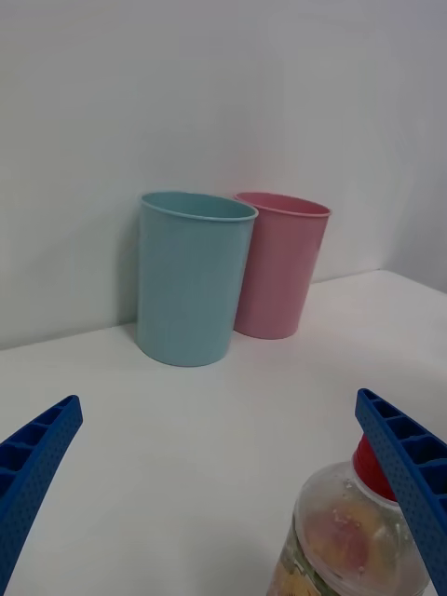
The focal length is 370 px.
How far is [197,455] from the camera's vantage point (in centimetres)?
39.6

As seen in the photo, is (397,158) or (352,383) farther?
(397,158)

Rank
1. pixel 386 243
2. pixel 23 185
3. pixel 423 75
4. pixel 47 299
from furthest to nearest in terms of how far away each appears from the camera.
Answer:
1. pixel 386 243
2. pixel 423 75
3. pixel 47 299
4. pixel 23 185

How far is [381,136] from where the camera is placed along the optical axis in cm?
81.5

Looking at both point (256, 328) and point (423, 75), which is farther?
point (423, 75)

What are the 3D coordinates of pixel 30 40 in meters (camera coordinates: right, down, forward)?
(-0.208, -0.282, 0.394)

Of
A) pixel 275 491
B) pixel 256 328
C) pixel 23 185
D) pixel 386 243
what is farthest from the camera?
pixel 386 243

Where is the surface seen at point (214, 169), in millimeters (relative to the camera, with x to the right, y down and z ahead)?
(-12, -214, 601)

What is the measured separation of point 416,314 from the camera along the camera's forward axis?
83.0cm

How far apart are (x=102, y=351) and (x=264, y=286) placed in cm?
27.1

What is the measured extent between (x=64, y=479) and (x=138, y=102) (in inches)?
18.06

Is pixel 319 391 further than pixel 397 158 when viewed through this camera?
No

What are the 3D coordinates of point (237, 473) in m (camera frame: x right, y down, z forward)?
(0.017, 0.181, 0.381)

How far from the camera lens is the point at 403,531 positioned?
6.41 inches

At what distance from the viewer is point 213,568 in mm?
295

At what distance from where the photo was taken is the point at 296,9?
55.9cm

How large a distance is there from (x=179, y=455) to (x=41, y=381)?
0.214 m

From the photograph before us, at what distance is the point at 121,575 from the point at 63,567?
45 mm

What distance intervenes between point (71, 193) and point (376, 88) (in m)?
0.643

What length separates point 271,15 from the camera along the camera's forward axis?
1.772 ft

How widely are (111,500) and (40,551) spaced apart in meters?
0.065

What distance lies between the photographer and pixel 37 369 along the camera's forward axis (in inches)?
19.41

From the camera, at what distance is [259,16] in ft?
1.737
